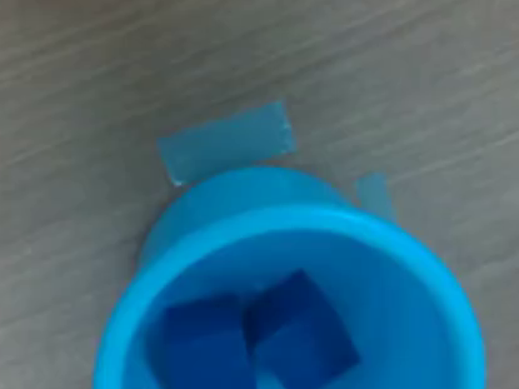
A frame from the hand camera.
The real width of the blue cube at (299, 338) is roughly 3.0cm.
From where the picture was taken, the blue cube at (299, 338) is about 24.2cm away.
